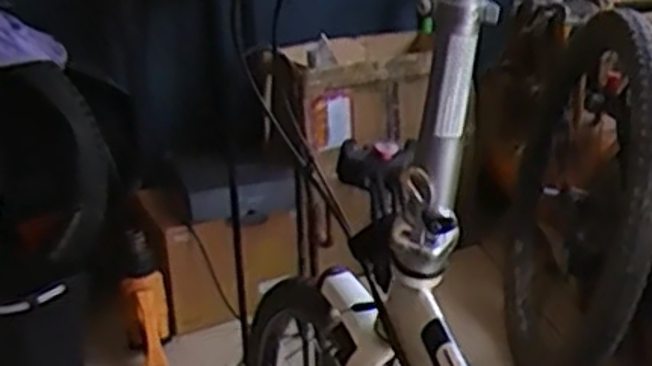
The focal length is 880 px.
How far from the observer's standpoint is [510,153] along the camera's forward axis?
80.30 inches

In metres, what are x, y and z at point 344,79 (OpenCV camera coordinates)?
(0.037, -0.209, 1.777)

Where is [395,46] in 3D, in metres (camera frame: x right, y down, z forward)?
(0.151, -0.298, 1.908)

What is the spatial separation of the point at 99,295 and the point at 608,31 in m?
1.036

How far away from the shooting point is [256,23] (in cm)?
178.9

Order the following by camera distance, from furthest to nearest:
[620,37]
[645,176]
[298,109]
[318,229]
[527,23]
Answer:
[527,23]
[298,109]
[620,37]
[645,176]
[318,229]

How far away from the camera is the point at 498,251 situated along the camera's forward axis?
193.4 centimetres

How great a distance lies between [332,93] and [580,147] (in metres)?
0.506

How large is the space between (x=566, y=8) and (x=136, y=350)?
113.7 centimetres

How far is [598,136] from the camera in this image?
5.601 feet

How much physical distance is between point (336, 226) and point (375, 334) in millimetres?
171

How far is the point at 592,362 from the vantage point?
1.303 m

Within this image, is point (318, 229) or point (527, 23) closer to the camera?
point (318, 229)

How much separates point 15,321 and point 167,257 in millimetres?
294

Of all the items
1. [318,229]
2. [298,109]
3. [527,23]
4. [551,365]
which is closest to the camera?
[318,229]

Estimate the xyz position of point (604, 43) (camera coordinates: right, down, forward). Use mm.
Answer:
(516, -260, 1609)

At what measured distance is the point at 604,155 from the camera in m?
1.715

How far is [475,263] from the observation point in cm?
197.7

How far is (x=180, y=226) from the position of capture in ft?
5.485

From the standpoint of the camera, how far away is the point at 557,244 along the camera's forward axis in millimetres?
1742

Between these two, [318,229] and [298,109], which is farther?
[298,109]

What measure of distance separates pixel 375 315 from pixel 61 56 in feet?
3.503
